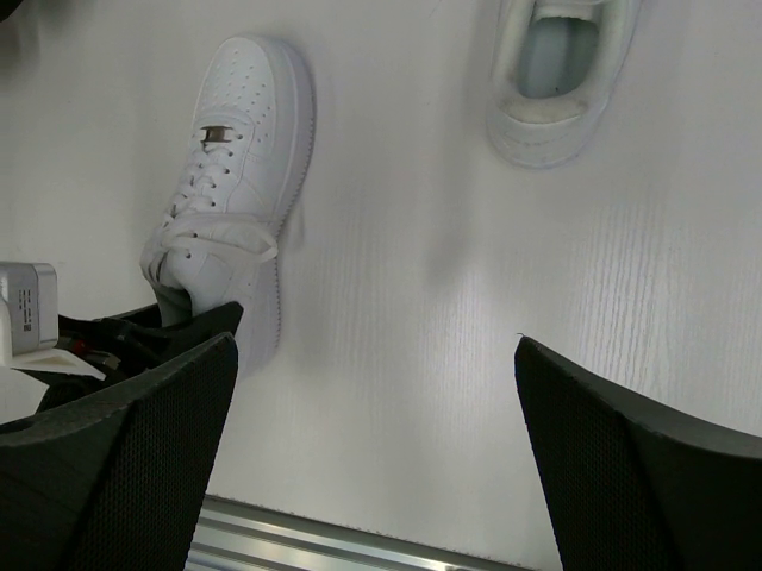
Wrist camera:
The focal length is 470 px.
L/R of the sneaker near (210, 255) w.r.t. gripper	Left.
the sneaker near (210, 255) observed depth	317 mm.
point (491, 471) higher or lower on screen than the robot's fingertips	Lower.
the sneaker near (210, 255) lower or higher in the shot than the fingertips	Higher.
